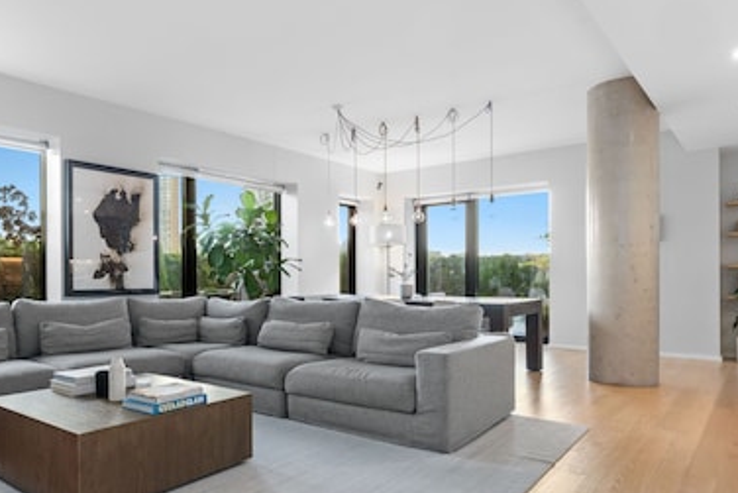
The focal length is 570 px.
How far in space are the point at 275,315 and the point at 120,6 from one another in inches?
99.8

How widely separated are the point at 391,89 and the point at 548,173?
11.5 feet

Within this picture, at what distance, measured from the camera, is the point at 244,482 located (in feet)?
8.67

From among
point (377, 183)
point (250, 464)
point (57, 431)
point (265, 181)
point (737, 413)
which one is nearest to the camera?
point (57, 431)

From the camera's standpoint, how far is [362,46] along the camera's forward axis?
4443 millimetres

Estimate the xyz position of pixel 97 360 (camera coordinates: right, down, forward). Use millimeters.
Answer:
(-1995, 833, 3955)

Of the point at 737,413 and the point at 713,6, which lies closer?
the point at 713,6

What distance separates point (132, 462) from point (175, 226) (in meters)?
4.32

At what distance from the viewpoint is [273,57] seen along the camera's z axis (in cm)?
462

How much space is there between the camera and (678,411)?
445 cm

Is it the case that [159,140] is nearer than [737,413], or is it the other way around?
[737,413]

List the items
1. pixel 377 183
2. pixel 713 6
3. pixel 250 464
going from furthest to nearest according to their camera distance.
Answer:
pixel 377 183
pixel 713 6
pixel 250 464

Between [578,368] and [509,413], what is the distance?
8.39 feet

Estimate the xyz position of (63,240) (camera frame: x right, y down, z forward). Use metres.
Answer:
(-2.85, -0.05, 5.06)

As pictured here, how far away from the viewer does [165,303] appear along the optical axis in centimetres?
505

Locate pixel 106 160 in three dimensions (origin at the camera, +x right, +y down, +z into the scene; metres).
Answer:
(-2.60, -0.85, 5.48)

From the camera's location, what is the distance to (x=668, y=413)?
438 cm

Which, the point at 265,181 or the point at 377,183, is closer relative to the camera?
the point at 265,181

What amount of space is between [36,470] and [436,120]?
530 cm

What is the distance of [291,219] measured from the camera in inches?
310

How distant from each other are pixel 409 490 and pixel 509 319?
3193mm

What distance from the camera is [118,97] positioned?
5381 mm

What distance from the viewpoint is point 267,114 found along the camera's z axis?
6164 mm
